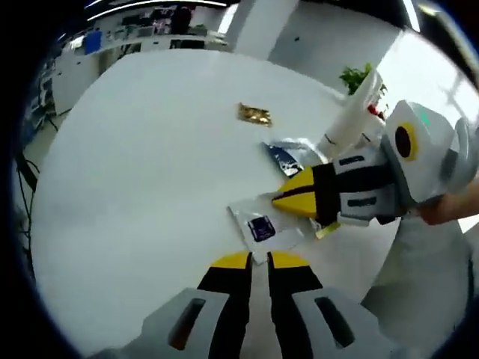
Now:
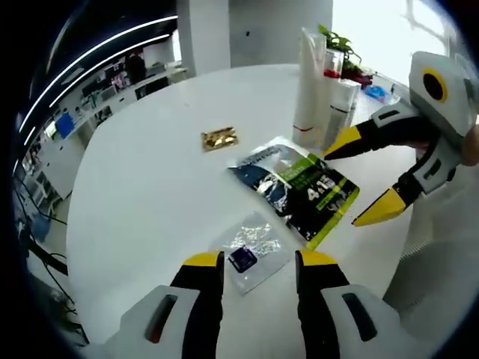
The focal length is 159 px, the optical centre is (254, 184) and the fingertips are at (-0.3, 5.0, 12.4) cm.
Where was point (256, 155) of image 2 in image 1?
[286, 143]
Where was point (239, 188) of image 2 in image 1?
[265, 165]
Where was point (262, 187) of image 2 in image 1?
[288, 171]
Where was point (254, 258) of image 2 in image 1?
[273, 230]
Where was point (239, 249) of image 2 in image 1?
[260, 218]
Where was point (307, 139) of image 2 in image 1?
[329, 150]
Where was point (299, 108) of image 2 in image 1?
[336, 125]
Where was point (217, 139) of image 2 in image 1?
[253, 115]
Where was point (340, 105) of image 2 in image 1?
[370, 136]
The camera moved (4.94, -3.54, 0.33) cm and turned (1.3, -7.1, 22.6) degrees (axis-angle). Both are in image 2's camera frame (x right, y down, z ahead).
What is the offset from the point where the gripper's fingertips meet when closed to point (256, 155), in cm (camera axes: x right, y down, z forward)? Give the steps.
Match in image 1: (286, 143)
Lens distortion: small
Without the rotation = (286, 143) rotated by (-1.3, 7.1, -22.6) degrees = (288, 133)
Parallax in x = 288 − 256 = 32 px
Pixels from centre = 288 − 254 = 34 px
Depth = (focal length × move right − pixels from centre × move ahead) ÷ parallax = (159 × 4.94 − 34 × 0.33) ÷ 32 = (785.46 − 11.22) ÷ 32 = 774.24 ÷ 32 = 24.2 cm
Right of the camera = (x − centre x) × depth ÷ focal length = (256 − 254) × 24.2 ÷ 159 = 0.3 cm
Down from the camera = (y − centre y) × depth ÷ focal length = (155 − 184) × 24.2 ÷ 159 = -4.4 cm
Offset = (right, down, depth) − fingertips = (0.3, -4.4, 24.2) − (-0.3, 5.0, 12.4) = (0.6, -9.4, 11.8) cm
Between the fingers? no
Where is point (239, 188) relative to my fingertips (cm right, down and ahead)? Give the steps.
Match in image 1: (265, 165)
Lens distortion: small
Without the rotation = (265, 165) rotated by (-1.3, 7.1, -22.6) degrees = (277, 162)
Parallax in x = 277 − 239 = 38 px
Pixels from centre = 277 − 254 = 23 px
Depth = (focal length × move right − pixels from centre × move ahead) ÷ parallax = (159 × 4.94 − 23 × 0.33) ÷ 38 = (785.46 − 7.59) ÷ 38 = 777.87 ÷ 38 = 20.5 cm
Right of the camera = (x − centre x) × depth ÷ focal length = (239 − 254) × 20.5 ÷ 159 = -1.9 cm
Down from the camera = (y − centre y) × depth ÷ focal length = (188 − 184) × 20.5 ÷ 159 = 0.5 cm
Offset = (right, down, depth) − fingertips = (-1.9, 0.5, 20.5) − (-0.3, 5.0, 12.4) = (-1.6, -4.5, 8.1) cm
Between the fingers? no
